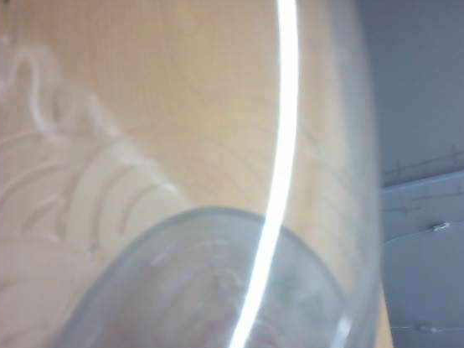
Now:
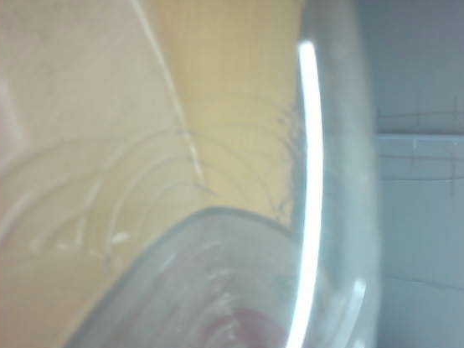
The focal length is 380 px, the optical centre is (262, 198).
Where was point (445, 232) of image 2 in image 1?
out of view
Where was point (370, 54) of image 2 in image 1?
[426, 98]
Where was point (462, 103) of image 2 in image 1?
out of view
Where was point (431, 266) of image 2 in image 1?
out of view
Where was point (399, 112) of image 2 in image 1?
out of view
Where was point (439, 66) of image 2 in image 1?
out of view
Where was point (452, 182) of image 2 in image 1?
out of view
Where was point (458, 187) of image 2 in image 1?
out of view
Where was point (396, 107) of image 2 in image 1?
out of view
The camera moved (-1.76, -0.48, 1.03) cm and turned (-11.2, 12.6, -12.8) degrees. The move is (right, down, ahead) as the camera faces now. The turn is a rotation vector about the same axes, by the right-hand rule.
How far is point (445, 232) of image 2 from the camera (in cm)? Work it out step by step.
In image 1: out of view, so can't triangulate
Estimated depth ≈ 166.3 cm
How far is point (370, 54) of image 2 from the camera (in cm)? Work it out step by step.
In image 1: (426, 98)
Lens distortion: small
With the camera's turn undone = (426, 98) rotated by (11.2, -12.6, 12.8) degrees = (367, 55)
Shift in x = 367 - 370 = -3 px, too small to triangulate
Estimated depth ≈ 175.3 cm
